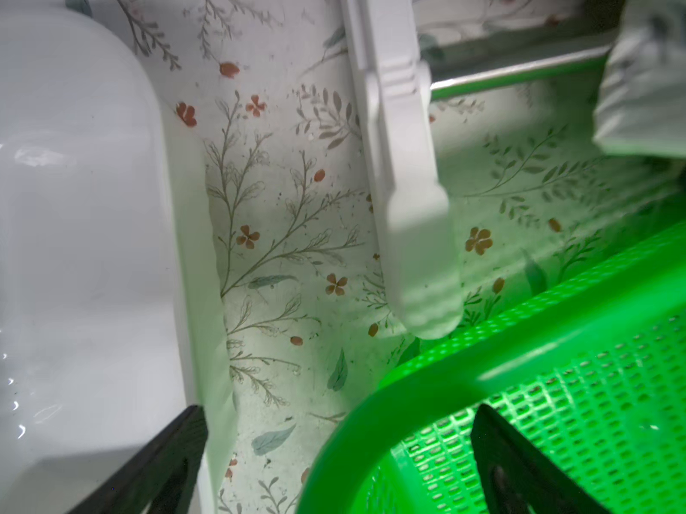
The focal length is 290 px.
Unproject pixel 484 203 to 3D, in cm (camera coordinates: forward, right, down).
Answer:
(18.0, 8.7, -3.1)

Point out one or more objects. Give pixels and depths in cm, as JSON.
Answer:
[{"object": "loose white clothespin", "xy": [407, 191], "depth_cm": 13.7}, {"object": "green basket", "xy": [572, 378], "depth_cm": 17.9}, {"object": "white tub", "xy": [37, 222], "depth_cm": 17.2}]

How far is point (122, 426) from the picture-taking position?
18.0cm

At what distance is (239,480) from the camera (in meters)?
0.187

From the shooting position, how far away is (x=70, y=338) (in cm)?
17.6

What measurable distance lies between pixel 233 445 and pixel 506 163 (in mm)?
227

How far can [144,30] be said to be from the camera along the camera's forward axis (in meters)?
0.172

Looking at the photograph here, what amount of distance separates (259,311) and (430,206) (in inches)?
4.61

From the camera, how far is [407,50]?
0.433 ft

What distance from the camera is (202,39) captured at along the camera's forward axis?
0.565 feet

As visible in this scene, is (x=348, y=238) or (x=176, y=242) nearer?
(x=176, y=242)

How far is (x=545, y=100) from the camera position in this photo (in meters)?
0.175

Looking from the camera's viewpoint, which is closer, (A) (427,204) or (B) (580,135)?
(A) (427,204)

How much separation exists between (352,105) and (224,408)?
0.179 m

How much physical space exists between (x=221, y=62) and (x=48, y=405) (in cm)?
22.9

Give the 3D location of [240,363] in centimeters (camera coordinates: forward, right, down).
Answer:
(18.3, -6.6, 6.3)

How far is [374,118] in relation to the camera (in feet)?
0.458

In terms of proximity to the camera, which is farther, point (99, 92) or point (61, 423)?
point (61, 423)
